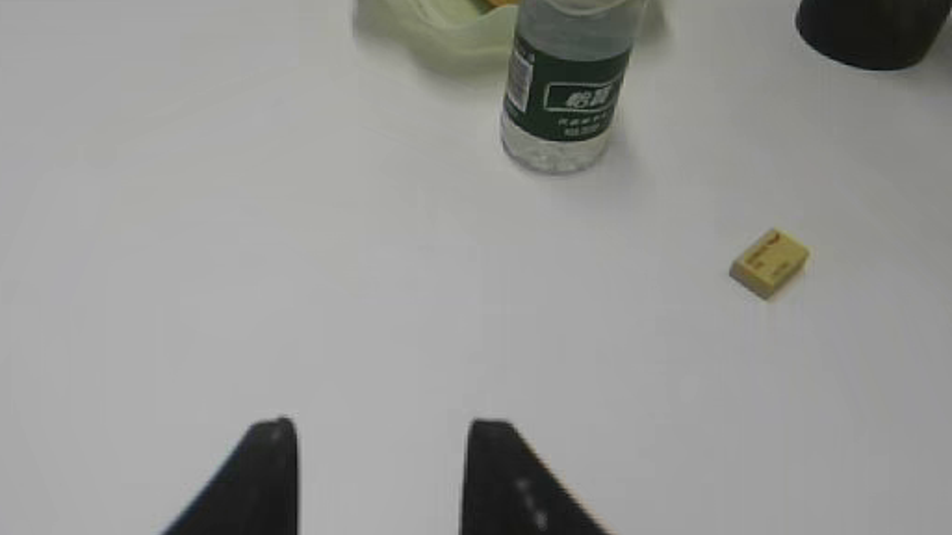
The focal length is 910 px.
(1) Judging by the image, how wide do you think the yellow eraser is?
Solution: I'd put it at 22 mm.
